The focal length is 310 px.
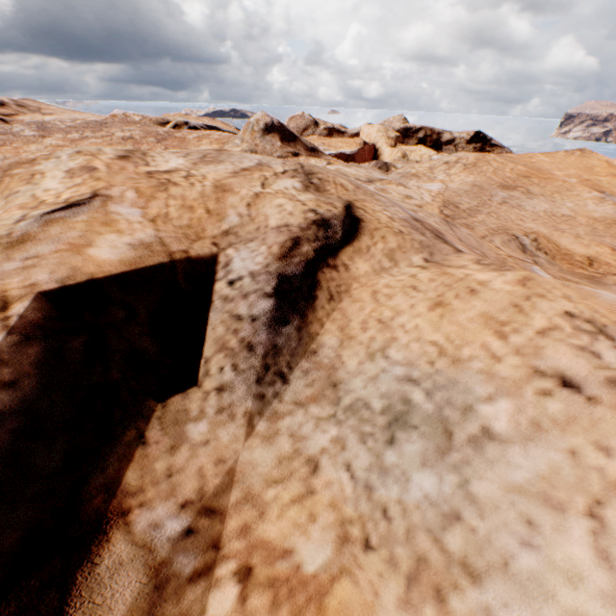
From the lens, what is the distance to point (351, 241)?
5215mm

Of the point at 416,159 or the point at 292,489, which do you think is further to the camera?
the point at 416,159

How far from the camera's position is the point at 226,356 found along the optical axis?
407cm

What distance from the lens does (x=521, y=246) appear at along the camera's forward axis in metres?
8.39

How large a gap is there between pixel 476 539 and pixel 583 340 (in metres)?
2.33

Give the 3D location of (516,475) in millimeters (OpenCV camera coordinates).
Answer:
(1850, 1491, 2734)

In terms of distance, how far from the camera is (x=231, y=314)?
171 inches

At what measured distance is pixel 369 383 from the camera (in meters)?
3.83

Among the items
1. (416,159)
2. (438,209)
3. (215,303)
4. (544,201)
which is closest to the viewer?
(215,303)

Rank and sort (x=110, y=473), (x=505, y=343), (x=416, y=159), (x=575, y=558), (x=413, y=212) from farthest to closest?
(x=416, y=159) → (x=413, y=212) → (x=505, y=343) → (x=110, y=473) → (x=575, y=558)

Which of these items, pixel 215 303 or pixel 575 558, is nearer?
pixel 575 558

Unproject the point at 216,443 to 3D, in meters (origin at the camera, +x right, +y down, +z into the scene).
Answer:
(-1.04, 1.53, 3.47)

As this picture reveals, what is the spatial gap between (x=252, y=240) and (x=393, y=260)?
2.35 metres

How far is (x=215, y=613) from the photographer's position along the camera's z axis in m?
2.51

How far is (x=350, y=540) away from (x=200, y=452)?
5.71 feet

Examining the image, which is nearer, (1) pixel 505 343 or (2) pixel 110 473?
(2) pixel 110 473

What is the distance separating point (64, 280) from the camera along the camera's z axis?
3471 millimetres

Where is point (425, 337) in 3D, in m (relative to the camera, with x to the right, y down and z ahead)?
(1.49, 0.37, 3.89)

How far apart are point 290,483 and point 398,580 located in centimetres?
124

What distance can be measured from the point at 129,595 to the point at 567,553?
3.33 meters

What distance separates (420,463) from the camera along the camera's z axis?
3.09 meters

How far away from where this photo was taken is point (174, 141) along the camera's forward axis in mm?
21562

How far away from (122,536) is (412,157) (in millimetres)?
49010
